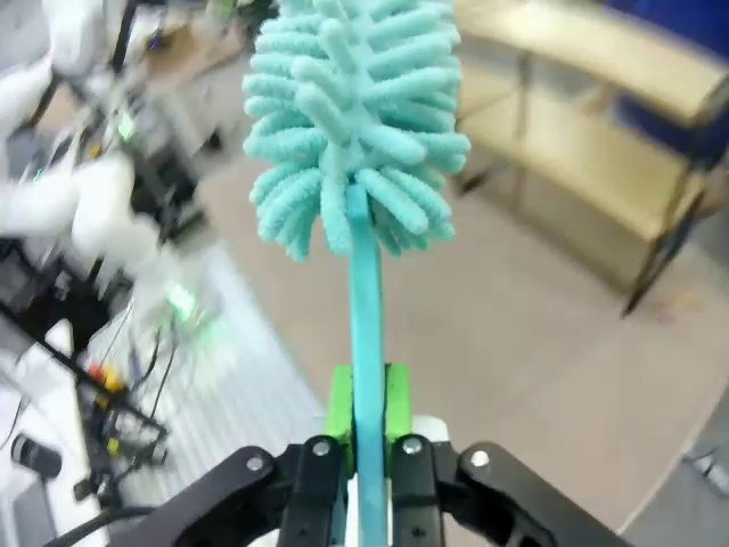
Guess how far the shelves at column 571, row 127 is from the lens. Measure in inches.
About 23 inches.
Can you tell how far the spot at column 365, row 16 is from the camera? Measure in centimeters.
Roughly 11 centimeters from the viewpoint.
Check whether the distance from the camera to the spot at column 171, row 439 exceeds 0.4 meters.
yes
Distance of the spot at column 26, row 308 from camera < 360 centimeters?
yes
